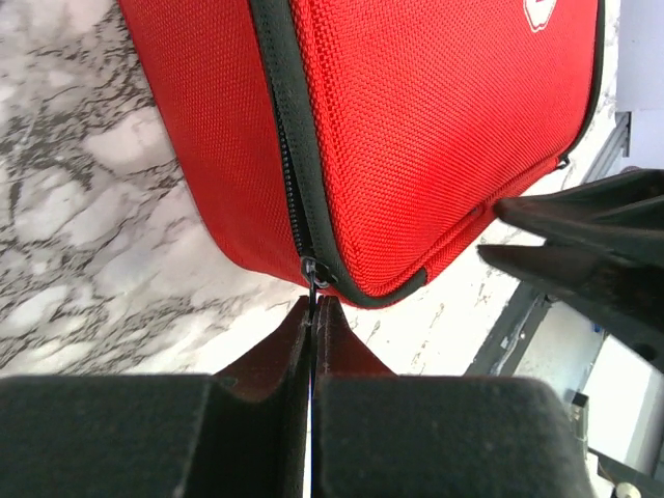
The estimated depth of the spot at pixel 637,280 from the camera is 0.194 meters.
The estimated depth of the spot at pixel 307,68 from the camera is 0.103 meters.
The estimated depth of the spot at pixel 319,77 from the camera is 0.105 meters.
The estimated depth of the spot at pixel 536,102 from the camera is 0.195 meters.
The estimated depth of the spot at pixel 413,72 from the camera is 0.131 meters.
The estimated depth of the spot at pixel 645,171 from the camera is 0.194 meters.
